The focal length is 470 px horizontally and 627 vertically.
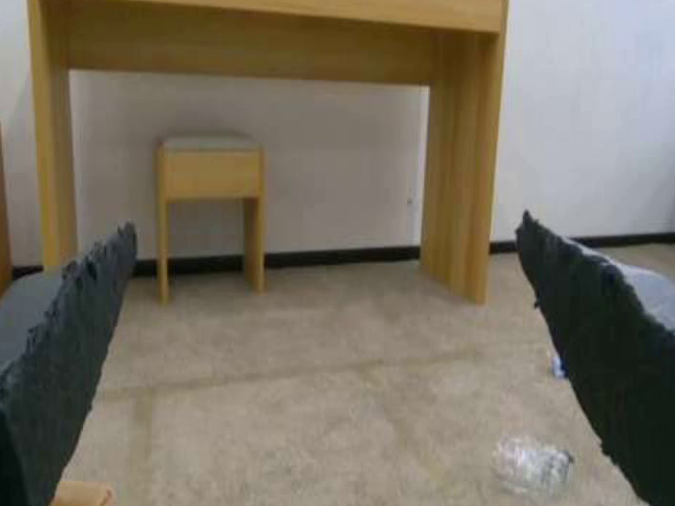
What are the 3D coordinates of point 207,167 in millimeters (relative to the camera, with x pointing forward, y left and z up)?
(1473, 418, 209)

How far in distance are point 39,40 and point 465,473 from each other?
1231 mm

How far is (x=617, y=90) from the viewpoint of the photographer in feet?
7.738

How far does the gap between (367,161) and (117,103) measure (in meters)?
0.985

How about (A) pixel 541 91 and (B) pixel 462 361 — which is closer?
(B) pixel 462 361

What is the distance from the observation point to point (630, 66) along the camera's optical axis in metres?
2.364

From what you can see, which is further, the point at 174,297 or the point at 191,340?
the point at 174,297

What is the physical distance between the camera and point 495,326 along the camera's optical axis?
151.0 cm

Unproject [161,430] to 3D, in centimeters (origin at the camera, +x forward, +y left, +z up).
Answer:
(93.1, 36.0, -27.2)

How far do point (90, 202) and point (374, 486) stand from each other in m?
1.290

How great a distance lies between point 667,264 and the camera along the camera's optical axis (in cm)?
223.7

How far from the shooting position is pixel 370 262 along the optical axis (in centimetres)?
197.6

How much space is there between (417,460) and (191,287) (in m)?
0.974

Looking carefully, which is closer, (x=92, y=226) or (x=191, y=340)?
(x=191, y=340)

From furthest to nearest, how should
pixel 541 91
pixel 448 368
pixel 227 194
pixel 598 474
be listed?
pixel 541 91 → pixel 227 194 → pixel 448 368 → pixel 598 474

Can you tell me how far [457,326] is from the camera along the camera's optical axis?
148.9 cm

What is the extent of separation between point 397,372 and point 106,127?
1182 mm

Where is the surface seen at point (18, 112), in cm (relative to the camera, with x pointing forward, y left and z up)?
(147.6, 107.7, 35.8)

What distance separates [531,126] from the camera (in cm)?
221.4

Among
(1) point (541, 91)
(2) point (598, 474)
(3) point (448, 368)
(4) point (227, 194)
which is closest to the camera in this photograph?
(2) point (598, 474)

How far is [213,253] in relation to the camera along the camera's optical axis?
1.763 meters

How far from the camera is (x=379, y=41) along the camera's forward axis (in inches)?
69.67

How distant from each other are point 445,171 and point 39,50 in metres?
1.364
